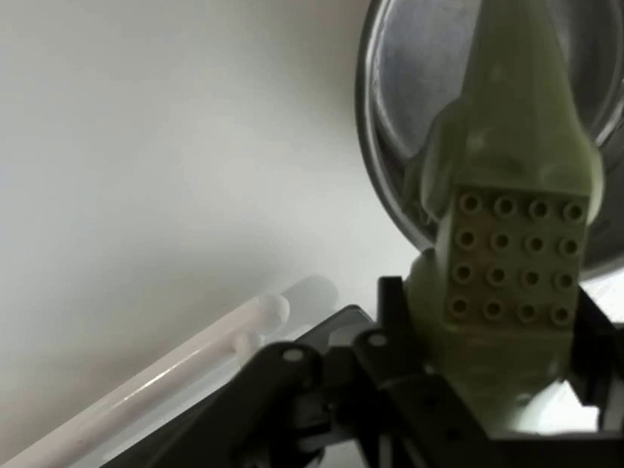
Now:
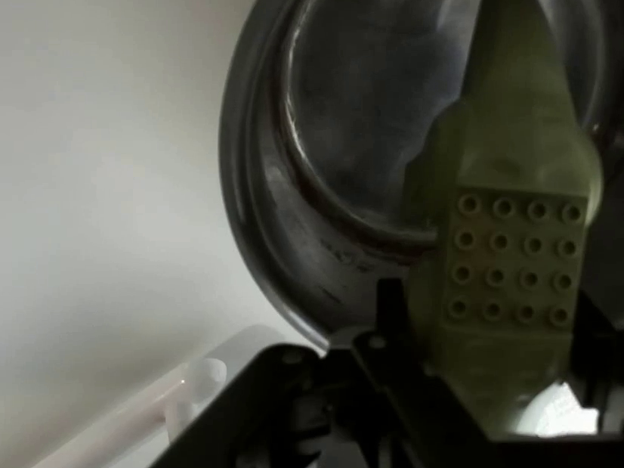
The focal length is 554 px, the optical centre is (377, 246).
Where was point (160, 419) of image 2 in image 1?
[230, 350]
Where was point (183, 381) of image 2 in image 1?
[254, 315]
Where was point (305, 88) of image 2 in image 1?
[383, 55]
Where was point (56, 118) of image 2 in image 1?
[173, 69]
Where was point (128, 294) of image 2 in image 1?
[204, 239]
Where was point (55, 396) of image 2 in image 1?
[119, 341]
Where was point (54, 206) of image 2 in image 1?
[155, 149]
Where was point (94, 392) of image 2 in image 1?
[155, 338]
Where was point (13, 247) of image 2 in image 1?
[113, 186]
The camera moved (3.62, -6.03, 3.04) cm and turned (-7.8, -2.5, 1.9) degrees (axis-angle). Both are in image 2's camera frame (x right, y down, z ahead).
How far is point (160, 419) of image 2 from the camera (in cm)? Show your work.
In image 1: (230, 350)
Lens distortion: small
Without the rotation = (230, 350) rotated by (7.8, 2.5, -1.9) degrees = (260, 277)
Shift in y = 277 - 419 = -142 px
Pixels from centre = 277 - 246 = 31 px
Depth = (focal length * move down - pixels from centre * move ahead) / shift = (554 * (-6.03) - 31 * 3.04) / (-142) = (-3340.62 - 94.24) / (-142) = -3434.86 / (-142) = 24.2 cm
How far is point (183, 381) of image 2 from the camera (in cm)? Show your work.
In image 1: (254, 315)
Lens distortion: small
Without the rotation = (254, 315) rotated by (7.8, 2.5, -1.9) degrees = (281, 243)
Shift in y = 243 - 381 = -138 px
Pixels from centre = 243 - 246 = -3 px
Depth = (focal length * move down - pixels from centre * move ahead) / shift = (554 * (-6.03) - (-3) * 3.04) / (-138) = (-3340.62 - (-9.12)) / (-138) = -3331.5 / (-138) = 24.1 cm
